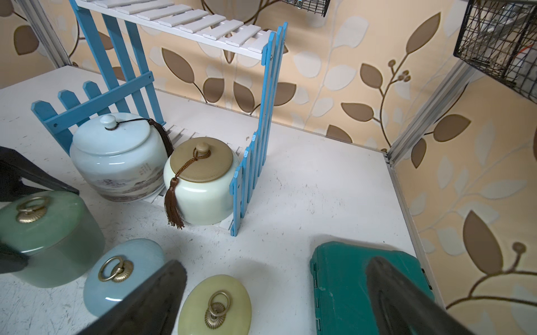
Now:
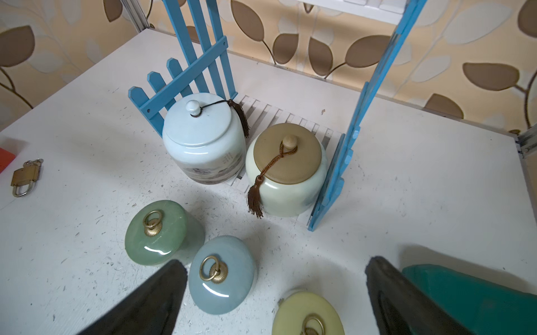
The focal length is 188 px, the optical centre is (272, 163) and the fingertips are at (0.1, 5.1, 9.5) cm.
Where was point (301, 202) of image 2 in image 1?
[218, 203]
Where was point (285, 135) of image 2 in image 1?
[199, 142]
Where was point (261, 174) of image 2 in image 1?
[176, 176]
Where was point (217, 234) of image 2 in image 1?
[127, 240]
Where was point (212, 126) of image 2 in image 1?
[128, 138]
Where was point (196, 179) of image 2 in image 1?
[108, 194]
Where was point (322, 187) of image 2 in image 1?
[237, 189]
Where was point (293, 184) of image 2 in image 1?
[206, 182]
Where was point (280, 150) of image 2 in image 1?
[194, 154]
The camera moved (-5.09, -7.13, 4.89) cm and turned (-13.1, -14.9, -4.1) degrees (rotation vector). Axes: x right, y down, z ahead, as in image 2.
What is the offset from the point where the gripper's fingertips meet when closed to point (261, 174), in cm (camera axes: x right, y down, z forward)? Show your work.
Match in image 1: (176, 176)
Lens distortion: small
Corrected for the turn = (176, 176) rotated by (13.1, 14.9, 4.1) degrees = (232, 129)
Parallax in y = 129 - 174 = -45 px
Pixels from centre = 129 - 163 = -34 px
Depth = (focal length * move down - pixels from centre * move ahead) / parallax = (188 * (-7.13) - (-34) * 4.89) / (-45) = (-1340.44 - (-166.26)) / (-45) = -1174.18 / (-45) = 26.1 cm
Right of the camera ~ -1.6 cm
Down from the camera ~ 1.3 cm
From the fingertips = (right, down, depth) - fingertips = (-1.6, 1.3, 26.1) - (0.1, 5.1, 9.5) = (-1.7, -3.8, 16.6) cm
Would the fingertips close on that exact spot? no
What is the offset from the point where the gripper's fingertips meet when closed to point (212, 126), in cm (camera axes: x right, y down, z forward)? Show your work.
Match in image 1: (128, 138)
Lens distortion: small
Corrected for the turn = (128, 138) rotated by (13.1, 14.9, 4.1) degrees = (192, 91)
Parallax in y = 91 - 126 = -35 px
Pixels from centre = 91 - 163 = -72 px
Depth = (focal length * move down - pixels from centre * move ahead) / parallax = (188 * (-7.13) - (-72) * 4.89) / (-35) = (-1340.44 - (-352.08)) / (-35) = -988.36 / (-35) = 28.2 cm
Right of the camera ~ -9.0 cm
Down from the camera ~ -5.2 cm
From the fingertips = (right, down, depth) - fingertips = (-9.0, -5.2, 28.2) - (0.1, 5.1, 9.5) = (-9.1, -10.3, 18.7) cm
Would the fingertips close on that exact spot? no
